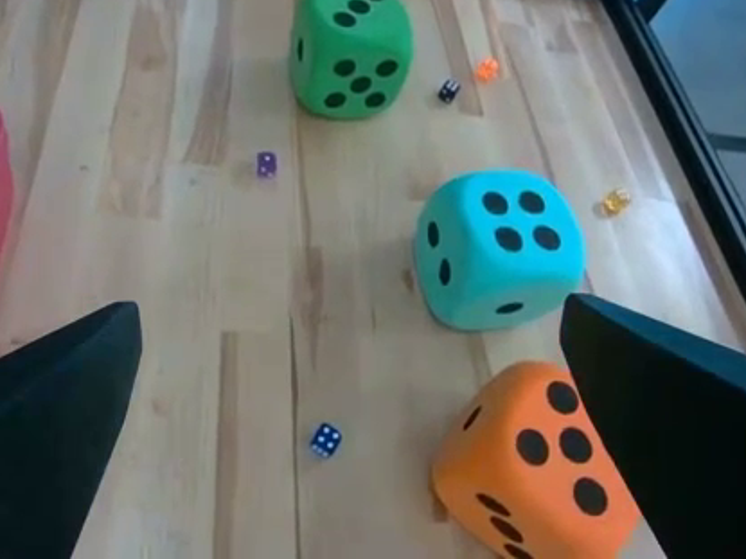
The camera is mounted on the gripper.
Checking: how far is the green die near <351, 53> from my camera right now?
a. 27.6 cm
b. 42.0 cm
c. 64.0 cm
b
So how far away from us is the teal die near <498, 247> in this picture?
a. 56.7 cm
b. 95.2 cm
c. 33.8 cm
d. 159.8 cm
c
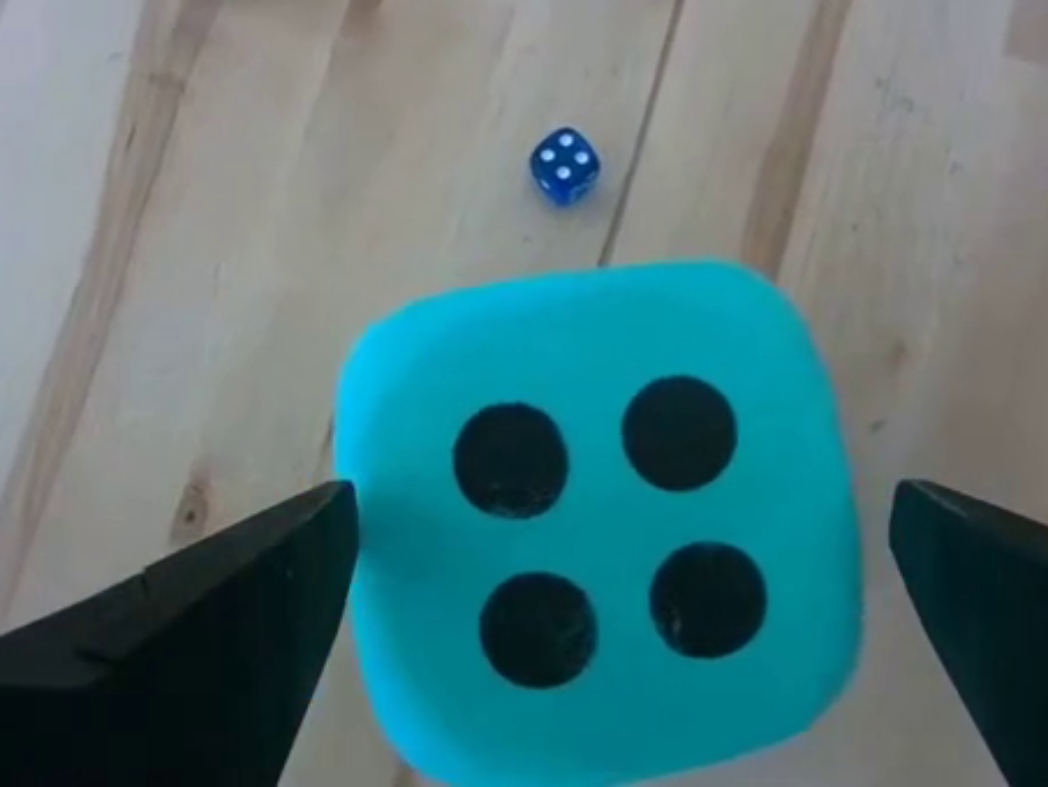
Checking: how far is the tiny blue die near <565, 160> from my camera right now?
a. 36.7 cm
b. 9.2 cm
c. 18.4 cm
c
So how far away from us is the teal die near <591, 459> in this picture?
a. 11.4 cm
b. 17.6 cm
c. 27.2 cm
a
